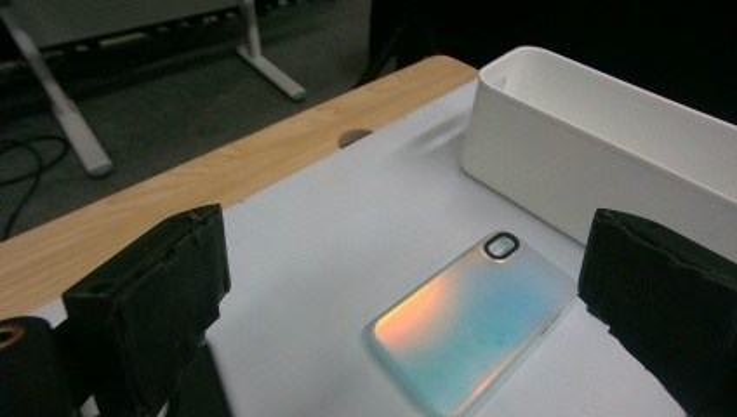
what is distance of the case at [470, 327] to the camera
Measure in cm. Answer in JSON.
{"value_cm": 25.3}
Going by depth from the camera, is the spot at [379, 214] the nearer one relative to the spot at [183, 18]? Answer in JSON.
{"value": true}
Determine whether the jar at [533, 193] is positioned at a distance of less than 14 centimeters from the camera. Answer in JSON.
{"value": null}
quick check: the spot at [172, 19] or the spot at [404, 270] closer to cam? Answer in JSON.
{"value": "spot at [404, 270]"}
